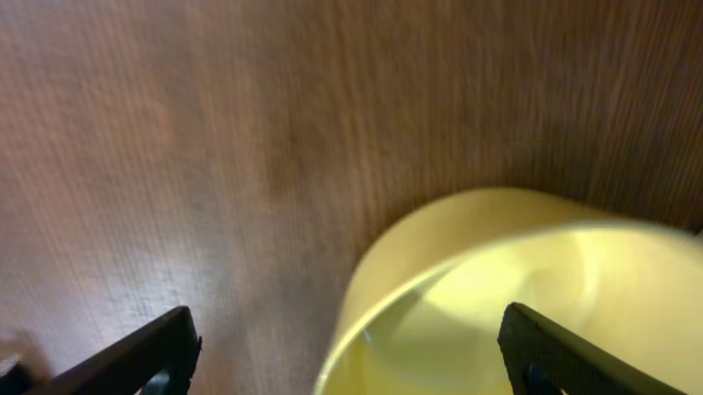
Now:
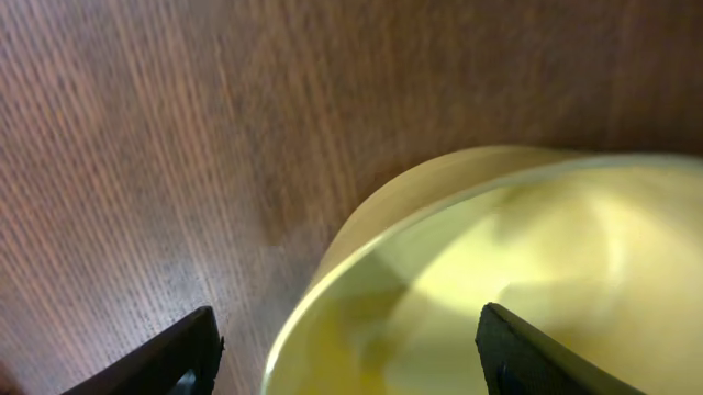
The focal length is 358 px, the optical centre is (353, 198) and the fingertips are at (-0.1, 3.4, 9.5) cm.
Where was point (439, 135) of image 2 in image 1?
[459, 175]
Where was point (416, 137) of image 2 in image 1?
[440, 176]
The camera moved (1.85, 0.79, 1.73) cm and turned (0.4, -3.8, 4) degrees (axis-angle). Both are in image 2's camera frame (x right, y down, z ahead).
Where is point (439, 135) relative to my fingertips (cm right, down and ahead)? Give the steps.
Same point in image 1: (459, 175)
Lens distortion: small
With the camera's turn undone = (459, 175) rotated by (-0.4, 3.8, -4) degrees = (483, 169)
Parallax in x = 483 − 439 = 44 px
Pixels from centre = 483 − 353 = 130 px
Depth = (focal length × move right − pixels from centre × move ahead) / parallax = (358 × 1.85 − 130 × 1.73) / 44 = (662.3 − 224.9) / 44 = 437.4 / 44 = 9.9 cm
Right of the camera = (x − centre x) × depth / focal length = (439 − 353) × 9.9 / 358 = 2.4 cm
Down from the camera = (y − centre y) × depth / focal length = (135 − 198) × 9.9 / 358 = -1.7 cm
From the fingertips = (right, down, depth) − fingertips = (2.4, -1.7, 9.9) − (-0.1, 3.4, 9.5) = (2.5, -5.1, 0.4) cm
If I closed now, would that point be between the fingertips? no
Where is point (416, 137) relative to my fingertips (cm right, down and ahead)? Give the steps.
Same point in image 1: (440, 176)
Lens distortion: small
With the camera's turn undone = (440, 176) rotated by (-0.4, 3.8, -4) degrees = (464, 171)
Parallax in x = 464 − 416 = 48 px
Pixels from centre = 464 − 353 = 111 px
Depth = (focal length × move right − pixels from centre × move ahead) / parallax = (358 × 1.85 − 111 × 1.73) / 48 = (662.3 − 192.03) / 48 = 470.27 / 48 = 9.8 cm
Right of the camera = (x − centre x) × depth / focal length = (416 − 353) × 9.8 / 358 = 1.7 cm
Down from the camera = (y − centre y) × depth / focal length = (137 − 198) × 9.8 / 358 = -1.7 cm
From the fingertips = (right, down, depth) − fingertips = (1.7, -1.7, 9.8) − (-0.1, 3.4, 9.5) = (1.8, -5.1, 0.3) cm
If I closed now, would that point be between the fingertips? no
